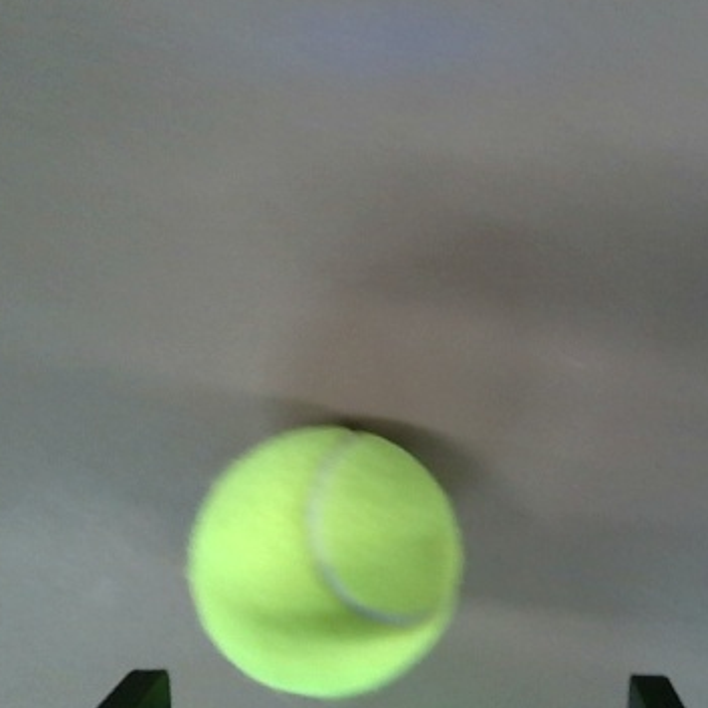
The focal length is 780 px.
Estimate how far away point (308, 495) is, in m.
0.185
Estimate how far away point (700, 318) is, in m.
0.194
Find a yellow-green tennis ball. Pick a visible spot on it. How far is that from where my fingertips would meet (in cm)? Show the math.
Where the fingertips would meet: at (406, 690), depth ≈ 16.4 cm
Yellow-green tennis ball: at (324, 546), depth ≈ 18.1 cm
Forward = object depth - fingertip depth = 18.1 - 16.4 = 1.7 cm
Right of the fingertips ≈ -2.0 cm
Down from the fingertips ≈ -2.8 cm
Straight-line distance = √(forward² + right² + down²) = √(1.7² + (-2.0)² + (-2.8)²) = 3.8 cm
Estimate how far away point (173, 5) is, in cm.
16.1
